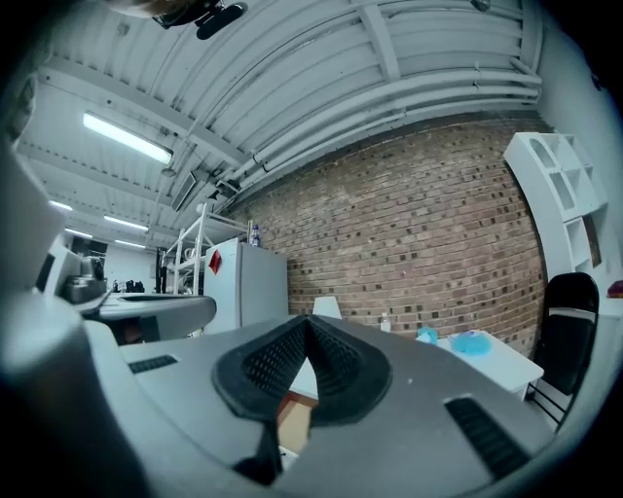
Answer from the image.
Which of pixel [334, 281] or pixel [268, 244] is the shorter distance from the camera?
pixel [334, 281]
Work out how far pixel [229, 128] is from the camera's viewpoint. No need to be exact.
1.3 meters
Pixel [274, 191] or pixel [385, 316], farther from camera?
pixel [274, 191]
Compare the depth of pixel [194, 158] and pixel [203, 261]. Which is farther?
pixel [194, 158]
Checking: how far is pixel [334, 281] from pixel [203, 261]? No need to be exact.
1.2 meters
